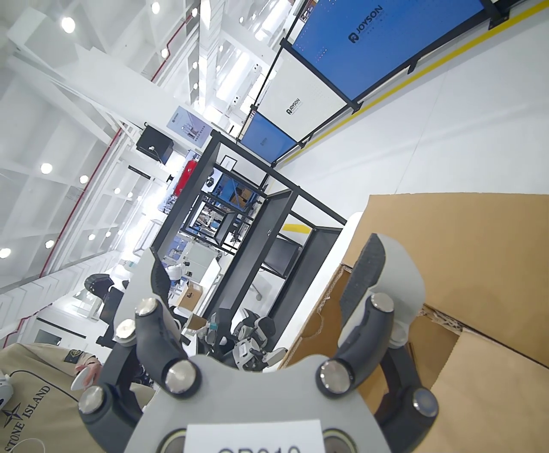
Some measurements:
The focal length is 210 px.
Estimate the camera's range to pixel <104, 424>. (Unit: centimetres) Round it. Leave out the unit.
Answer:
6
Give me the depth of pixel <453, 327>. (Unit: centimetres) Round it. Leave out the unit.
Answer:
18
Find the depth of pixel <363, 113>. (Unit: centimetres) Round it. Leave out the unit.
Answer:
228
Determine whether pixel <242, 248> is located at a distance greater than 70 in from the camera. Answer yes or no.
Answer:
No.
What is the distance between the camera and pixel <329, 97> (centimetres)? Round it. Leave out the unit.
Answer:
246
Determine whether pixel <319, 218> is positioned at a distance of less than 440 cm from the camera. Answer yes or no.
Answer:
Yes.
